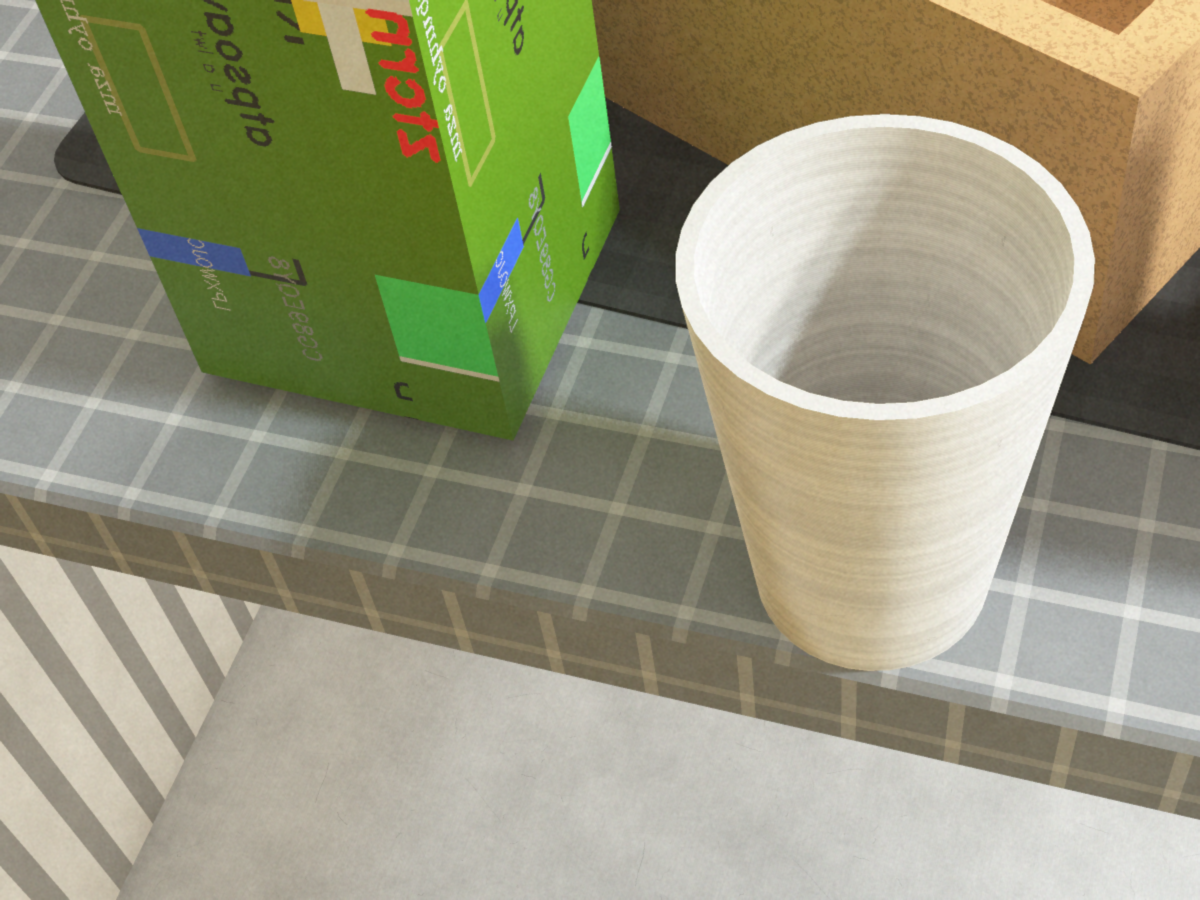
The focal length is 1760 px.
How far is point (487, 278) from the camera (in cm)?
34.3
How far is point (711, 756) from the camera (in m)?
1.219
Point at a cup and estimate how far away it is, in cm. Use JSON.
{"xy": [881, 316], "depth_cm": 32.8}
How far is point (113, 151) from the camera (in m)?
0.344
